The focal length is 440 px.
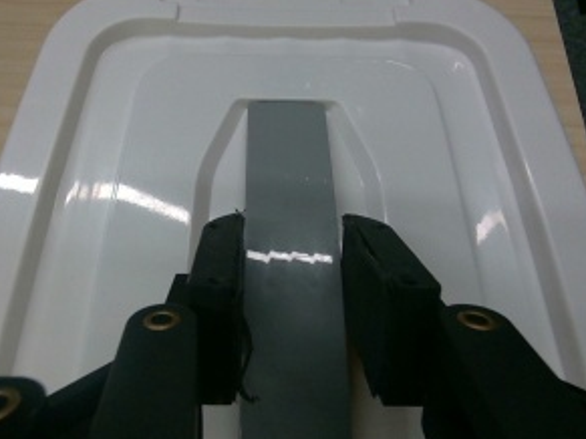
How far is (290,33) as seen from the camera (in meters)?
0.19

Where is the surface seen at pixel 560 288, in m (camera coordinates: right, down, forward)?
(0.083, 0.022, 0.144)

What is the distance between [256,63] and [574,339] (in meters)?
0.15

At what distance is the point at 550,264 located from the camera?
0.488ft

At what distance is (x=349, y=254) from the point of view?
0.320ft

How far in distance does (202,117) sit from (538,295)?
0.13 meters

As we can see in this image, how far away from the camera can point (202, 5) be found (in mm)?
196

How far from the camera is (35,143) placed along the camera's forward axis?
0.529 feet

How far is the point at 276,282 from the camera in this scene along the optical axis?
4.14 inches

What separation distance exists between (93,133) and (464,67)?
6.26 inches

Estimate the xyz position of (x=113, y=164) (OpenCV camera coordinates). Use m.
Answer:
(-0.071, -0.022, 0.168)

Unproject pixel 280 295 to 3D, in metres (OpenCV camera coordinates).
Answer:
(-0.003, 0.018, 0.102)

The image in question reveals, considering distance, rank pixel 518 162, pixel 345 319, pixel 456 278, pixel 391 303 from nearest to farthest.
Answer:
pixel 391 303 → pixel 345 319 → pixel 456 278 → pixel 518 162

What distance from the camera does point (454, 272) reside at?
0.471ft

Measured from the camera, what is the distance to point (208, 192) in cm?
15.9

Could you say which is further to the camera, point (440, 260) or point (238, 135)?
point (238, 135)

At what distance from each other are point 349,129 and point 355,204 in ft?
0.11

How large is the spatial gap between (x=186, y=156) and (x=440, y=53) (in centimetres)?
11.9

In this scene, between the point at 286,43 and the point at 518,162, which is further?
the point at 286,43

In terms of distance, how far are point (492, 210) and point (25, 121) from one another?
0.595 ft

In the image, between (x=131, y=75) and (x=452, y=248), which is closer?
(x=452, y=248)

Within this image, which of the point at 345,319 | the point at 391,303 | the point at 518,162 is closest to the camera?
the point at 391,303

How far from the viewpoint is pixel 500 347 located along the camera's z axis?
6.6 cm
